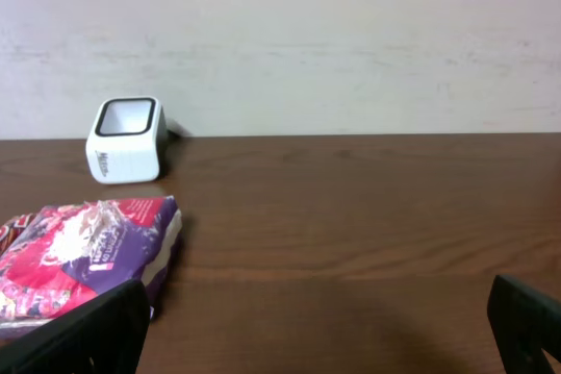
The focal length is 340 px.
Suppose a person claims the scanner located at (128, 140) is farther from the lens than the purple packet located at (77, 255). Is that person right or wrong?
right
Suppose the planner flips the frame vertically. Which side, right or left, holds the purple packet located at (77, 255)?
left
